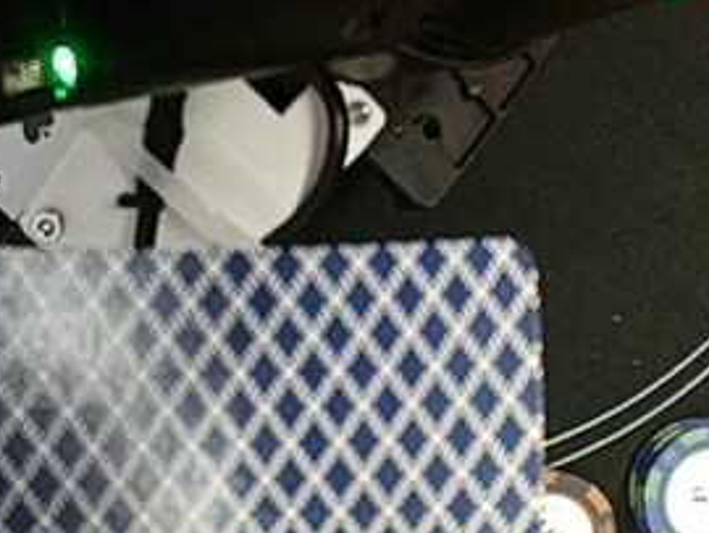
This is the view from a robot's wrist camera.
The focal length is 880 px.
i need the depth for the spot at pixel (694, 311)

I'd estimate 25.7 cm.

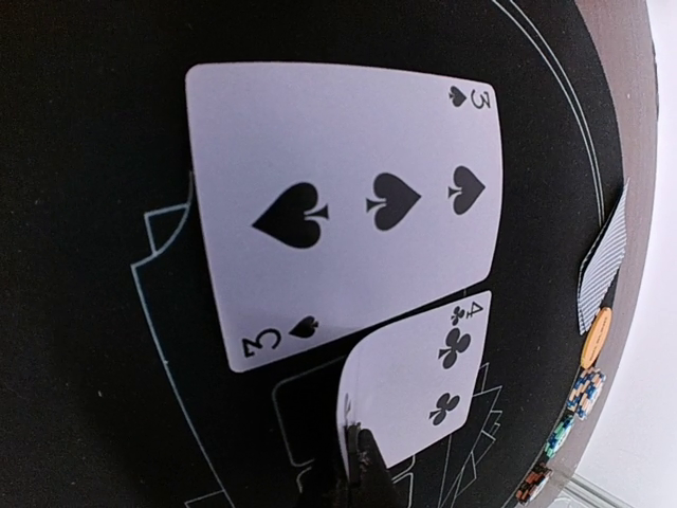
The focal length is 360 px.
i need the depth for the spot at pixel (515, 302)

I'd estimate 12.8 cm.

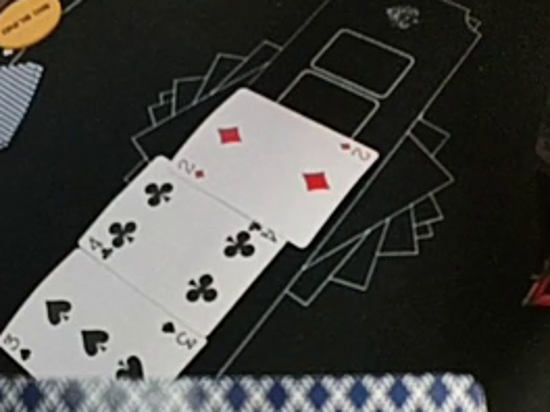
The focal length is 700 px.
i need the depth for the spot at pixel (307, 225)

I'd estimate 31.6 cm.

